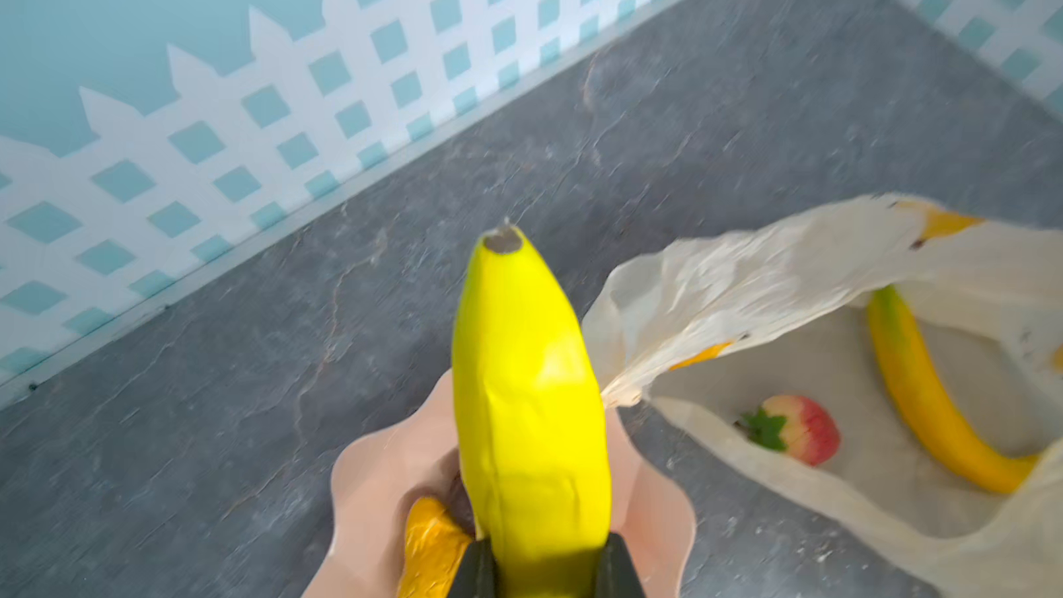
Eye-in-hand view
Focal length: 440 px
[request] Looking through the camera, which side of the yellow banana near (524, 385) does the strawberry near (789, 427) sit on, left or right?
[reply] right
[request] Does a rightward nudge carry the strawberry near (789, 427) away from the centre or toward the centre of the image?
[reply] away from the centre
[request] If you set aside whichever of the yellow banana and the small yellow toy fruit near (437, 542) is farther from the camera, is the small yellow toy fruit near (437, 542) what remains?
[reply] no
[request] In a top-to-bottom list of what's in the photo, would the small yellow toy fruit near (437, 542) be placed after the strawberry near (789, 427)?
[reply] yes
